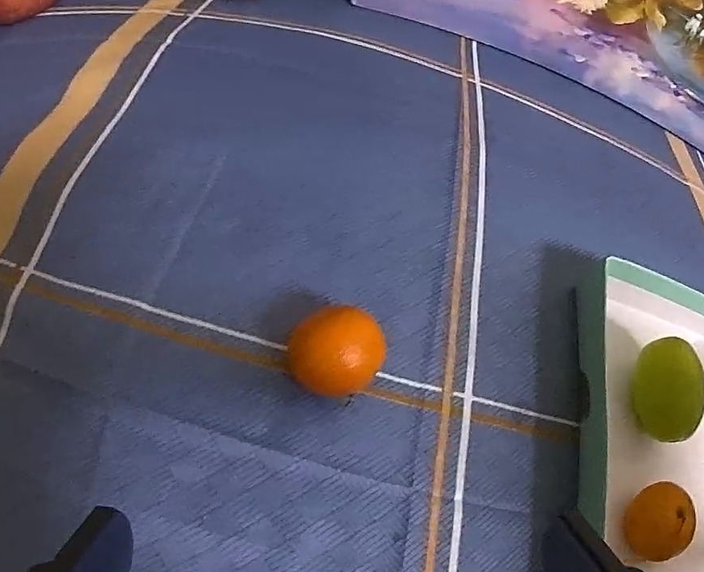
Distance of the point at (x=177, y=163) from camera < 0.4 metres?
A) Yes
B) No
A)
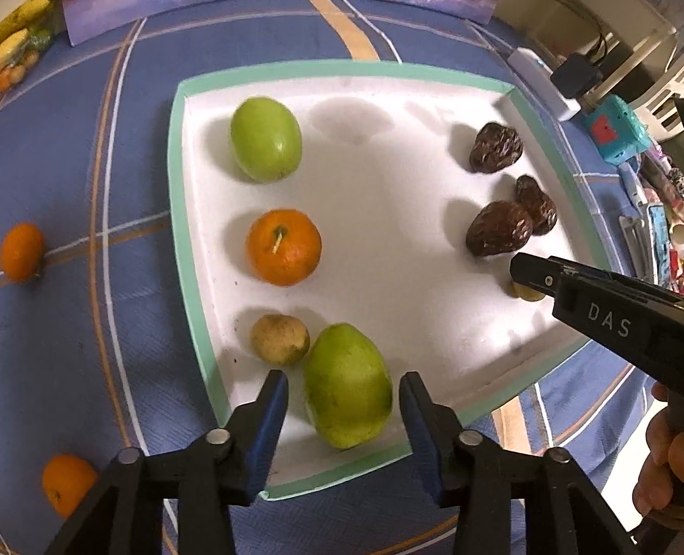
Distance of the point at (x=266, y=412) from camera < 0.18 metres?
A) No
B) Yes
B)
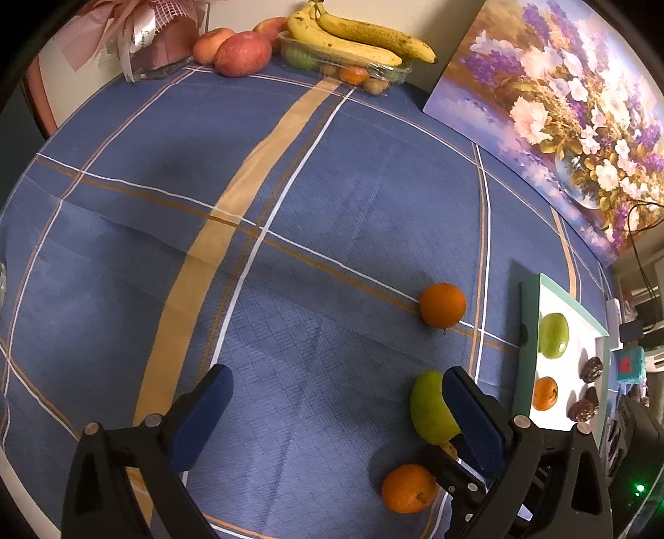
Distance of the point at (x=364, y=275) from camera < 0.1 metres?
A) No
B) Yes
A)
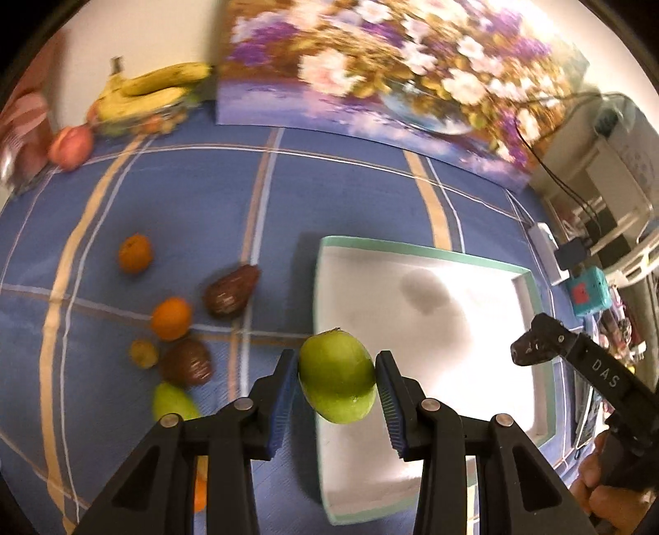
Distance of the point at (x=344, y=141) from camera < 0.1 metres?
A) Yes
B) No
B)
